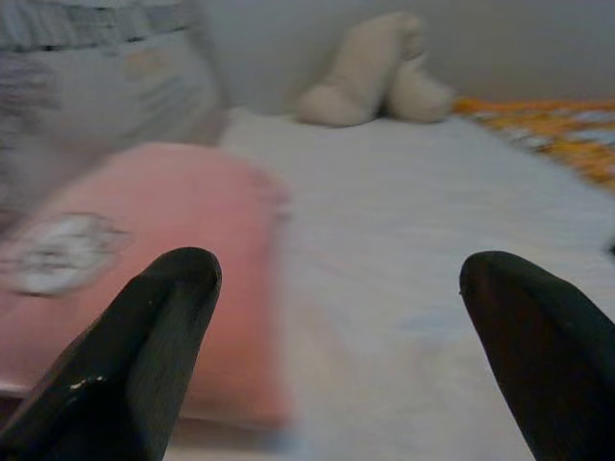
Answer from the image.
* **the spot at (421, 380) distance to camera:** 30.8 centimeters.
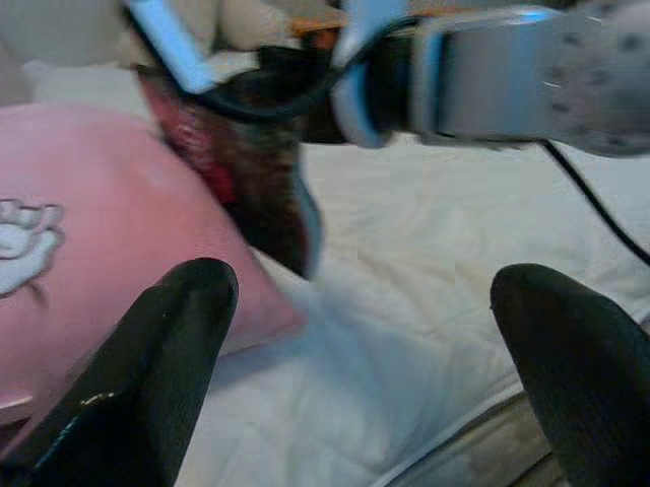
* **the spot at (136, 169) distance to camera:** 31.1 centimeters.
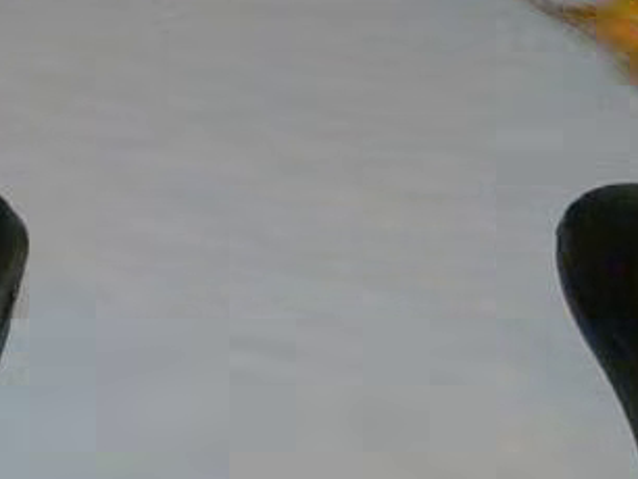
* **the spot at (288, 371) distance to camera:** 37.0 centimeters.
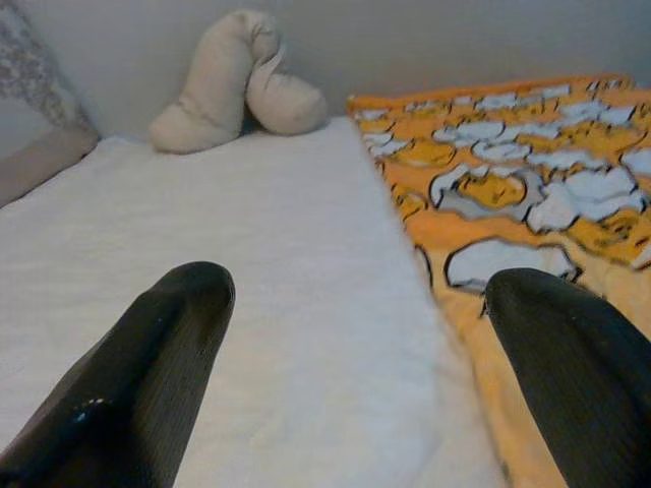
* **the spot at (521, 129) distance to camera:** 85.9 centimeters.
